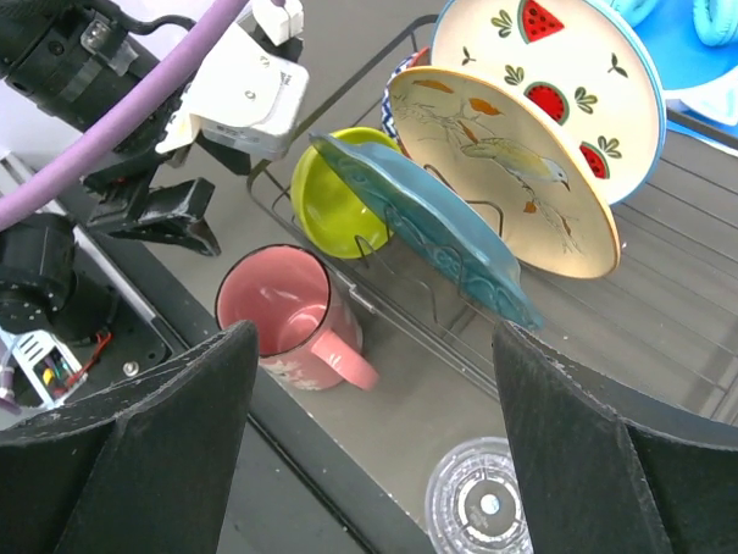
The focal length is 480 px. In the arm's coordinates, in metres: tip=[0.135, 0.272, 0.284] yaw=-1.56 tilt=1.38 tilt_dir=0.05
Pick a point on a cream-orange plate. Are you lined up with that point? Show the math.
Cream-orange plate: at (486, 139)
Spot straight below the gripper: (434, 452)
Gap right in the image ~ 0.055 m
Gap up in the image ~ 0.188 m
Image right, in the arm's axes = (cos(yaw), sin(yaw)) = (cos(-1.56), sin(-1.56)) = (0.011, -1.000)
Image up, in the arm's axes = (-sin(yaw), cos(yaw)) = (1.000, 0.011)
Move = gap right * image right + gap up * image up = 0.055 * (0.011, -1.000) + 0.188 * (1.000, 0.011) = (0.189, -0.053) m
New position = tip + move = (0.135, 0.272) + (0.189, -0.053) = (0.324, 0.219) m
Length of the move = sqrt(0.189**2 + (-0.053)**2) = 0.196 m
Lined up (within 0.02 m)? 0.196 >= 0.02, so no
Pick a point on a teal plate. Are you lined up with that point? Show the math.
Teal plate: at (395, 187)
Spot straight below the gripper: (434, 452)
Gap right in the image ~ -0.001 m
Gap up in the image ~ 0.100 m
Image right, in the arm's axes = (cos(yaw), sin(yaw)) = (cos(-1.56), sin(-1.56)) = (0.011, -1.000)
Image up, in the arm's axes = (-sin(yaw), cos(yaw)) = (1.000, 0.011)
Move = gap right * image right + gap up * image up = -0.001 * (0.011, -1.000) + 0.100 * (1.000, 0.011) = (0.100, 0.002) m
New position = tip + move = (0.135, 0.272) + (0.100, 0.002) = (0.235, 0.274) m
Length of the move = sqrt(0.100**2 + 0.002**2) = 0.100 m
Lined up (within 0.02 m)? 0.100 >= 0.02, so no
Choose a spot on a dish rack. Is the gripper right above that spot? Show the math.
Dish rack: at (681, 325)
Spot straight below the gripper: (434, 452)
Gap right in the image ~ 0.211 m
Gap up in the image ~ 0.095 m
Image right, in the arm's axes = (cos(yaw), sin(yaw)) = (cos(-1.56), sin(-1.56)) = (0.011, -1.000)
Image up, in the arm's axes = (-sin(yaw), cos(yaw)) = (1.000, 0.011)
Move = gap right * image right + gap up * image up = 0.211 * (0.011, -1.000) + 0.095 * (1.000, 0.011) = (0.097, -0.210) m
New position = tip + move = (0.135, 0.272) + (0.097, -0.210) = (0.232, 0.062) m
Length of the move = sqrt(0.097**2 + (-0.210)**2) = 0.231 m
Lined up (within 0.02 m)? 0.231 >= 0.02, so no
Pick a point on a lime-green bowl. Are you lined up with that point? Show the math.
Lime-green bowl: at (331, 215)
Spot straight below the gripper: (434, 452)
Gap right in the image ~ -0.077 m
Gap up in the image ~ 0.188 m
Image right, in the arm's axes = (cos(yaw), sin(yaw)) = (cos(-1.56), sin(-1.56)) = (0.011, -1.000)
Image up, in the arm's axes = (-sin(yaw), cos(yaw)) = (1.000, 0.011)
Move = gap right * image right + gap up * image up = -0.077 * (0.011, -1.000) + 0.188 * (1.000, 0.011) = (0.187, 0.079) m
New position = tip + move = (0.135, 0.272) + (0.187, 0.079) = (0.322, 0.351) m
Length of the move = sqrt(0.187**2 + 0.079**2) = 0.203 m
Lined up (within 0.02 m)? 0.203 >= 0.02, so no
